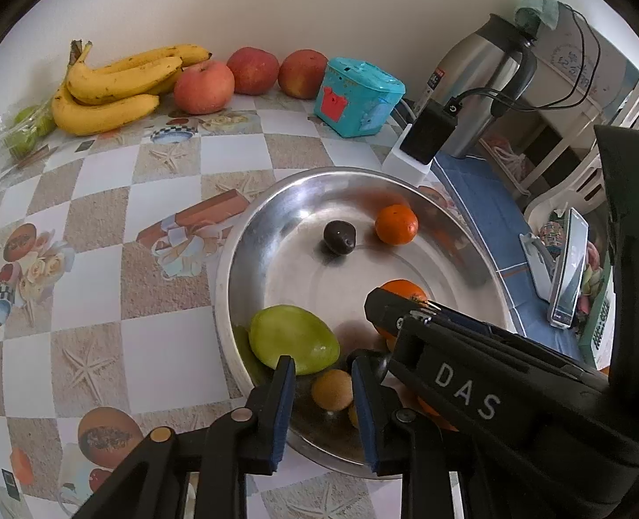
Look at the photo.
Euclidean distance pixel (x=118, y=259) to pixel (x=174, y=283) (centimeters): 5.2
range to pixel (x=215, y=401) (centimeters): 13.4
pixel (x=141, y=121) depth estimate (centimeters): 23.8
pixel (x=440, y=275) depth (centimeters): 23.3
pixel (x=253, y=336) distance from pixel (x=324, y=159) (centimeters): 20.3
